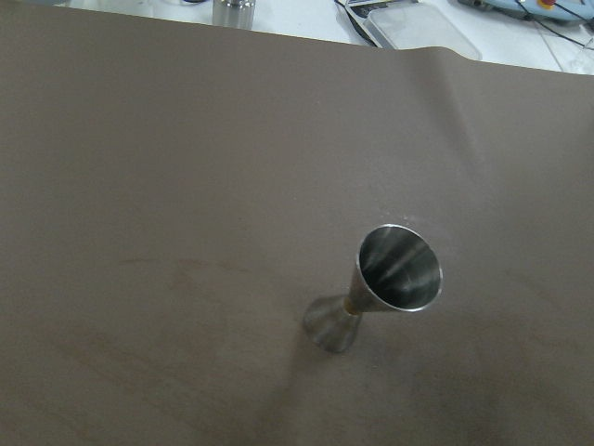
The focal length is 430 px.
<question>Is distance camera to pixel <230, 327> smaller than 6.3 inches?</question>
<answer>nope</answer>
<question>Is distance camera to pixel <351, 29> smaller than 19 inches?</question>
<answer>nope</answer>
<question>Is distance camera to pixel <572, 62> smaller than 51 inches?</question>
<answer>yep</answer>
